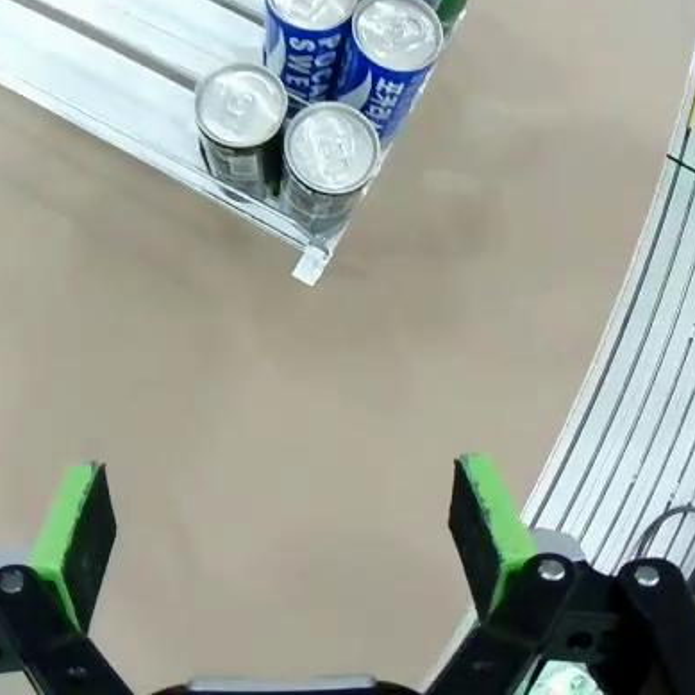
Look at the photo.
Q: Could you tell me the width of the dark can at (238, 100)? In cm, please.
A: 4.4 centimetres
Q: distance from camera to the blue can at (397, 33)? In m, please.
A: 0.337 metres
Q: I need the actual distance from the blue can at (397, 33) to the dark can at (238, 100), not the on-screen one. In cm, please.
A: 9.6 centimetres
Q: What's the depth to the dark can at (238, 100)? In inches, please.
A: 13.6 inches
